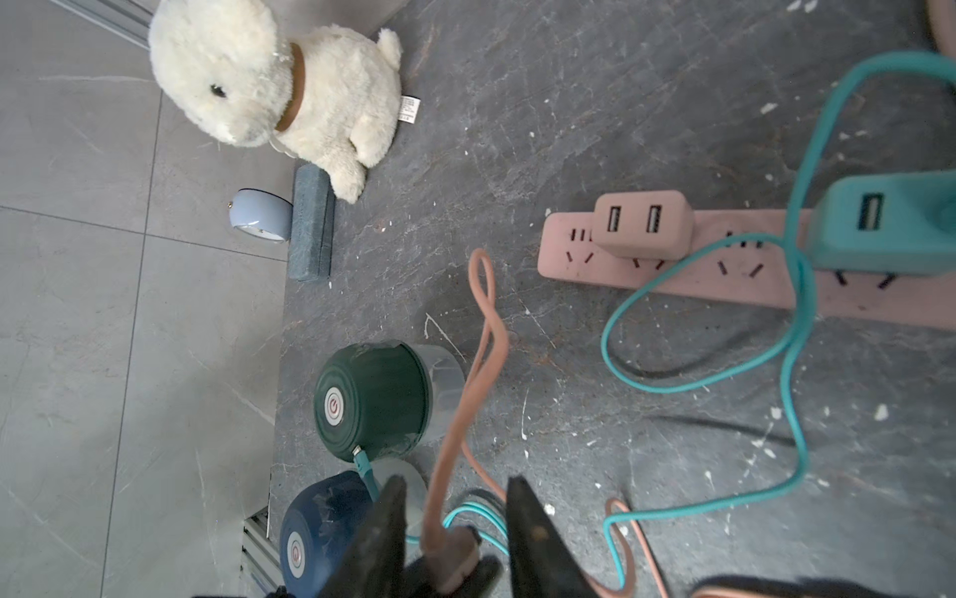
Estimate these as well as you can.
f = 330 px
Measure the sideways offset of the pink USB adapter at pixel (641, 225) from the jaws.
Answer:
Something like 8.7cm right.
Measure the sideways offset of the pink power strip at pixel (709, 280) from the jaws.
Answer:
Something like 13.4cm right.
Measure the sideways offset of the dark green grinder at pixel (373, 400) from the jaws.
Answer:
Something like 6.2cm left.
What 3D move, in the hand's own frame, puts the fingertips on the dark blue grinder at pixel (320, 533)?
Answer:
It's 10.6cm left, 17.0cm down and 8.8cm forward.
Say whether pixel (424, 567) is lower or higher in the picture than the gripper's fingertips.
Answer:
Pixel (424, 567) is lower in the picture.
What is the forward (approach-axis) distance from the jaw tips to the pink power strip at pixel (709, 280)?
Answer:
10.6cm ahead.
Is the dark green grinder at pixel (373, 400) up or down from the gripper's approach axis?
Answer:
Move the gripper down.
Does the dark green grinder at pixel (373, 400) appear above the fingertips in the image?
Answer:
Yes.
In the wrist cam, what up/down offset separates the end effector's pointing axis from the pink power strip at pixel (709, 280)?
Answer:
1.5cm up in the wrist view.
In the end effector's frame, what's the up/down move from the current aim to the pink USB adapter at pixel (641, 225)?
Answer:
4.5cm up in the tool frame.
